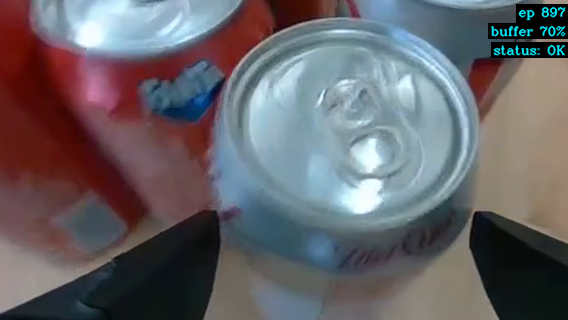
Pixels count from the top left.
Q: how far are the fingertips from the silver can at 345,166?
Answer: Looks like 30mm.
